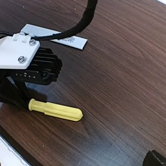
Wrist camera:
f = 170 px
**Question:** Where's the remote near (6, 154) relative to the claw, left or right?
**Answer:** left

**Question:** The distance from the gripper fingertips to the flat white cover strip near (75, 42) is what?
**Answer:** 0.271 m

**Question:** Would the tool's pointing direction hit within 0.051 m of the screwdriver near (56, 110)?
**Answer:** no

